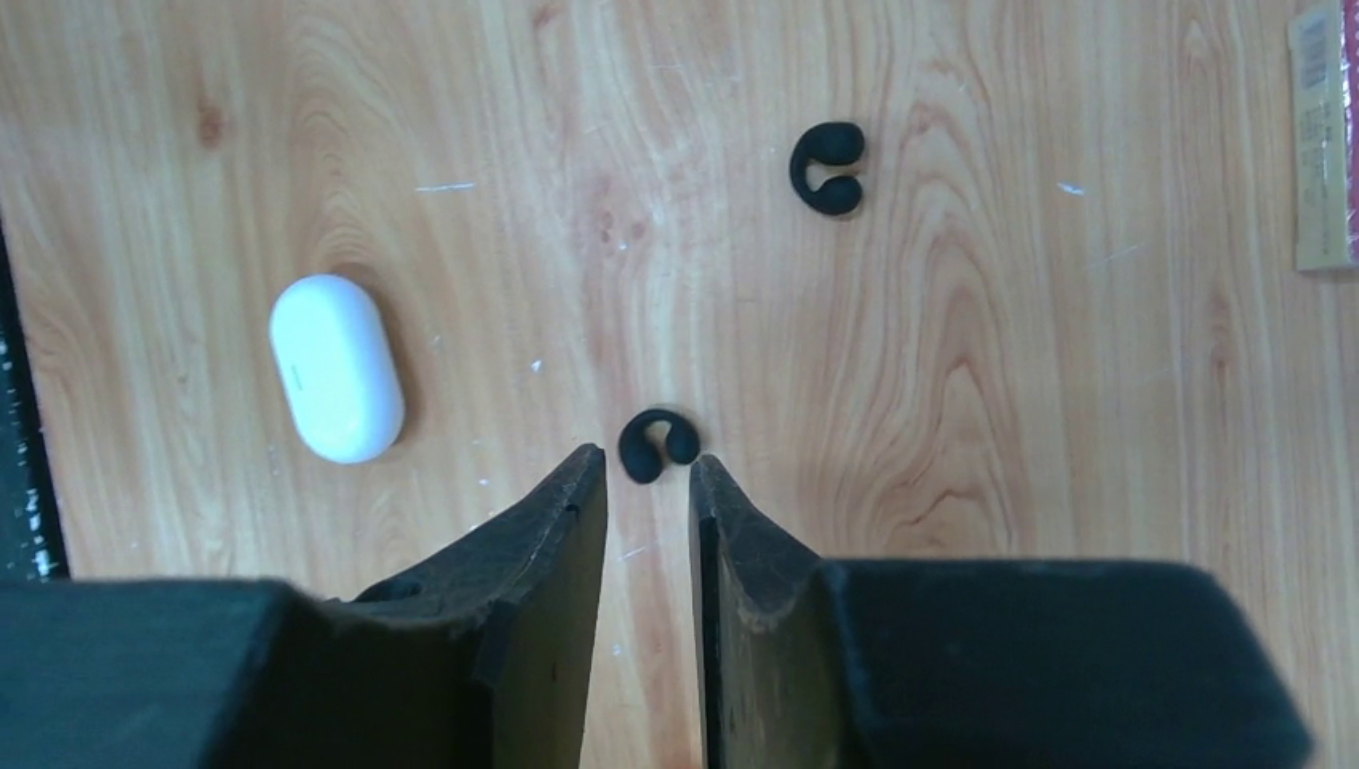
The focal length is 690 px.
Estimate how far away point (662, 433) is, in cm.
22.9
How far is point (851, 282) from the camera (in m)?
0.212
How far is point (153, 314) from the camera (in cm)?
27.8
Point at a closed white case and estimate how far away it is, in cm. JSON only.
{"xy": [337, 366], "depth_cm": 23.2}
